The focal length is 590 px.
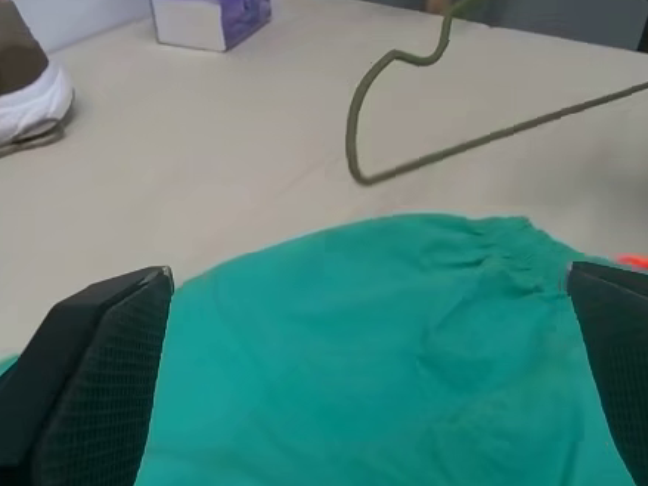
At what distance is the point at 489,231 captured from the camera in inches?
13.76

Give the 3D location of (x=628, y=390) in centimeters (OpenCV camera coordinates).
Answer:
(4.5, 2.2, 8.6)

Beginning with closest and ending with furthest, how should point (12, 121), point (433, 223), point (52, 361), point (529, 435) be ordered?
point (52, 361) < point (529, 435) < point (433, 223) < point (12, 121)

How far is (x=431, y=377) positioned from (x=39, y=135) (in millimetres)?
406

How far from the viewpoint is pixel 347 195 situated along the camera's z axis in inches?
17.04

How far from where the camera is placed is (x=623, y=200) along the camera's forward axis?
418 mm

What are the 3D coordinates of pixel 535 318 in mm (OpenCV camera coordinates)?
(107, 38, 297)

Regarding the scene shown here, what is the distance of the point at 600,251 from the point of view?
1.234 feet

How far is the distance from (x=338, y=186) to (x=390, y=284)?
13.8 centimetres

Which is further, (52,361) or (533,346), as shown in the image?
(533,346)

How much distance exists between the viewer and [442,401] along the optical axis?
26.6 centimetres

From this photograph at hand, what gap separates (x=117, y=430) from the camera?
3.08 inches

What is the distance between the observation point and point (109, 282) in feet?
0.30

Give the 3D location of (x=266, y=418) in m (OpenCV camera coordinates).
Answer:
(-0.026, 0.080, 0.267)

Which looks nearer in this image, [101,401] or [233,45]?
[101,401]

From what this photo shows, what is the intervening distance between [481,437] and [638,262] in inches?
7.34

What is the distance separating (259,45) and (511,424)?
560mm

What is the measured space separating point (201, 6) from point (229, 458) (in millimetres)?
550

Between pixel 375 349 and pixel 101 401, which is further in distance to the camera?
pixel 375 349

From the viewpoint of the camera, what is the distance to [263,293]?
324 mm

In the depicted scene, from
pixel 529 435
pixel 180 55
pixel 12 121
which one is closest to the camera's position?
pixel 529 435

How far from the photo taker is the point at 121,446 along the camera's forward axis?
80 mm

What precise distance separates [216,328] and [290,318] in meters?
0.04
